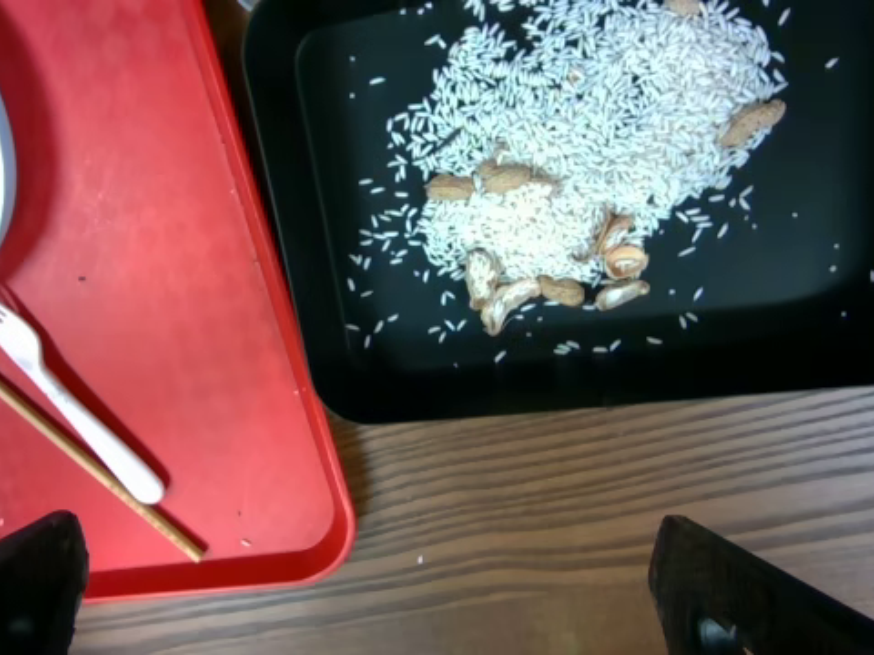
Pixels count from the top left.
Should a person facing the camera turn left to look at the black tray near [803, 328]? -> yes
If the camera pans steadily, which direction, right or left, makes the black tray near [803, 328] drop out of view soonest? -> left
